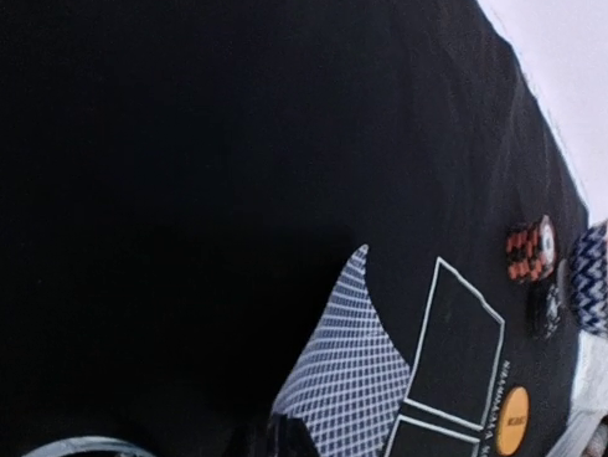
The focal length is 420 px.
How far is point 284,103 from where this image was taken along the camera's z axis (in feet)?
0.470

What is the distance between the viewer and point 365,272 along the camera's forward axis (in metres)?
0.161

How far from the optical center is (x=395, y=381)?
0.496ft

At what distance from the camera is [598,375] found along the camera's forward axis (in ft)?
1.684

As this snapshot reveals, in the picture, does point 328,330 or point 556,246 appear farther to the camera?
point 556,246

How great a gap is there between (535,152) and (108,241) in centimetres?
36.4

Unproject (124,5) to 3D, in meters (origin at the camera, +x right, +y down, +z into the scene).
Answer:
(-0.052, -0.066, 0.105)

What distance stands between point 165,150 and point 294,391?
79 millimetres

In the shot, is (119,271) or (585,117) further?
(585,117)

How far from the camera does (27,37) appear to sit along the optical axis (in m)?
0.086

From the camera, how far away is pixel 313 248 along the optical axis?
0.472ft

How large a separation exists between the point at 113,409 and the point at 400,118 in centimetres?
16.7

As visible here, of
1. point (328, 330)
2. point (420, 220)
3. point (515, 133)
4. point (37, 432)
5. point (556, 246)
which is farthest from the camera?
point (556, 246)

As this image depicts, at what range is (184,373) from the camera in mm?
106

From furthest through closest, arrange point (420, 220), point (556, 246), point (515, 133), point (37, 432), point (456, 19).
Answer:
point (556, 246) > point (515, 133) > point (456, 19) > point (420, 220) > point (37, 432)

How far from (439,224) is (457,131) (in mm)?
65

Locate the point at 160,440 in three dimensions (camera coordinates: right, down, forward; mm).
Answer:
(-37, 57, 98)

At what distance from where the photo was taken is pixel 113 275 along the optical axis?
9.7 centimetres

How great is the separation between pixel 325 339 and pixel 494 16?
353mm

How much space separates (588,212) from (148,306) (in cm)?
60.1

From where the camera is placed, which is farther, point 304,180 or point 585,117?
point 585,117

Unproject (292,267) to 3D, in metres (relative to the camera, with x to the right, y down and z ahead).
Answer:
(-0.004, 0.013, 0.136)

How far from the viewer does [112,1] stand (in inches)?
4.04
